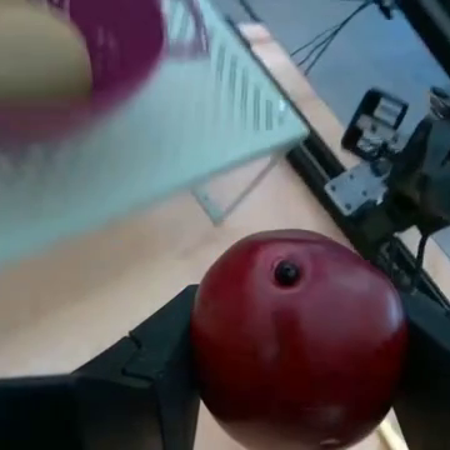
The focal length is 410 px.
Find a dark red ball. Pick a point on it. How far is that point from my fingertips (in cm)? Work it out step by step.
Where the fingertips would meet: at (291, 299), depth ~ 11.0 cm
Dark red ball: at (298, 318), depth ~ 7.3 cm
Forward = object depth - fingertip depth = 7.3 - 11.0 = -3.7 cm
Right of the fingertips ~ -0.2 cm
Down from the fingertips ~ -0.3 cm
Straight-line distance = sqrt(forward**2 + right**2 + down**2) = sqrt((-3.7)**2 + (-0.2)**2 + (-0.3)**2) = 3.7 cm
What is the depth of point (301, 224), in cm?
50.8
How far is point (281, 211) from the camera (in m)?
0.498
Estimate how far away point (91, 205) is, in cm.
20.1
